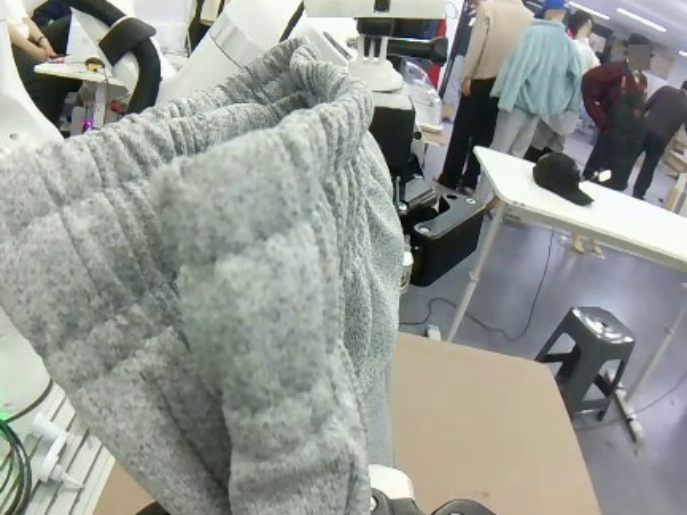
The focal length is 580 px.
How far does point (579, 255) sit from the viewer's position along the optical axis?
4.034m

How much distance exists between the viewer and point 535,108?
366.5 cm

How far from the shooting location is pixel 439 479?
0.643 m

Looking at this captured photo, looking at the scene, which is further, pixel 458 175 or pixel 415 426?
pixel 458 175

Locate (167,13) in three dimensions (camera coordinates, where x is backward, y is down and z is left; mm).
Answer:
(-2232, -1050, 740)

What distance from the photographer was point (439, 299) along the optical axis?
2.847 m

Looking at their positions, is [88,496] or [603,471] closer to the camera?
[88,496]

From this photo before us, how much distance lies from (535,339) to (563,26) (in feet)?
7.014

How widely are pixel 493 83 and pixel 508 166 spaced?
219.5 centimetres

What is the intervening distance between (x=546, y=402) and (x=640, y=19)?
19.413 feet

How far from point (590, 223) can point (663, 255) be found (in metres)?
0.304

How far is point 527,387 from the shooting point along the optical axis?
854mm

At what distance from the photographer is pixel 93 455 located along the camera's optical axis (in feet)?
2.259

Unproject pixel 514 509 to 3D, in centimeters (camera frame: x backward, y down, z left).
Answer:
(-61.9, 29.7, -20.6)

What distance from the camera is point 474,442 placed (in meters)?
0.714

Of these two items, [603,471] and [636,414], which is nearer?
[603,471]

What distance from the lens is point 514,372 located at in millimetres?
877
